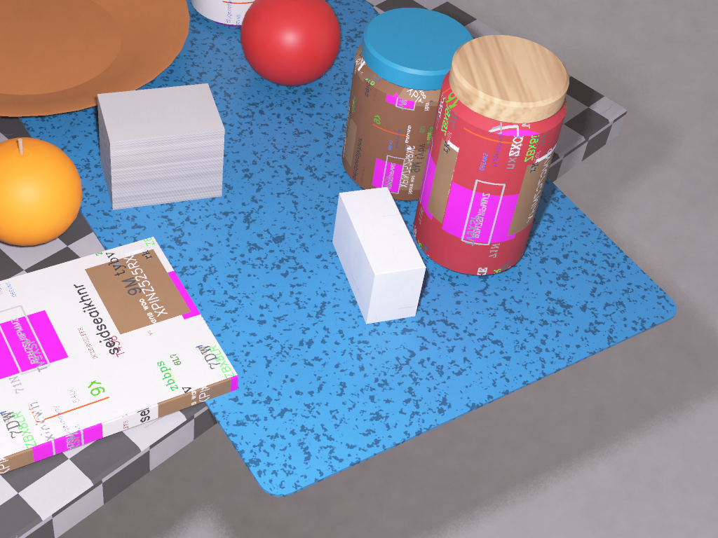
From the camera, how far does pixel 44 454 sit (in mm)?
628

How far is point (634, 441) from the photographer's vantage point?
1.670 metres

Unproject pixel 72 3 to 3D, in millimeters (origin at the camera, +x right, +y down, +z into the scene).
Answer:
(-218, -202, 912)

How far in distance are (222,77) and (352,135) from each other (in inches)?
5.59

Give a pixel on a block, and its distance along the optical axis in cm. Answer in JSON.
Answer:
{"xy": [160, 145], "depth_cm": 74.1}

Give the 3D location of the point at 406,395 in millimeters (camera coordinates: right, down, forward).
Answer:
(27, 73, 689)

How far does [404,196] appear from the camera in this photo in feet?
2.606

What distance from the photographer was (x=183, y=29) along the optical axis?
34.30 inches

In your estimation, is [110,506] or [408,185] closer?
[408,185]

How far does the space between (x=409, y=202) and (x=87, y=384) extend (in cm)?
26.1

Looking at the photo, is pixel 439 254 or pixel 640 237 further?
pixel 640 237

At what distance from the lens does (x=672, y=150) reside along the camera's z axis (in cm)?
214.3

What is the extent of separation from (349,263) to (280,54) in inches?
7.16

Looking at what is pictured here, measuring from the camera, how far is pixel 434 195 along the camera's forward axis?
73.1 cm

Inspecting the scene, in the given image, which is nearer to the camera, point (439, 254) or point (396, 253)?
point (396, 253)

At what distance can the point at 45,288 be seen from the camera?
697 millimetres

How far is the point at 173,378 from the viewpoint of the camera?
0.662 metres

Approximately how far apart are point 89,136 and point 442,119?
259 mm
